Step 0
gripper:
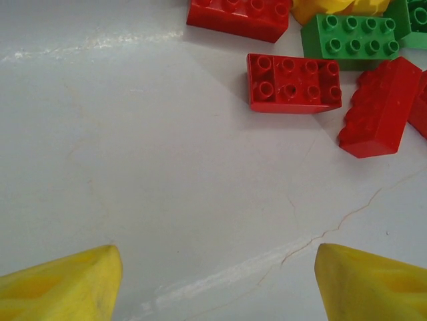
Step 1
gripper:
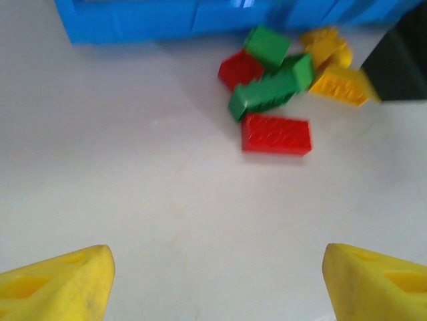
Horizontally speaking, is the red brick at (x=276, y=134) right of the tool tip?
yep
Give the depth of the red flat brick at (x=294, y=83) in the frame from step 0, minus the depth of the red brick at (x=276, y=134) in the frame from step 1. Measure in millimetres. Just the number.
-78
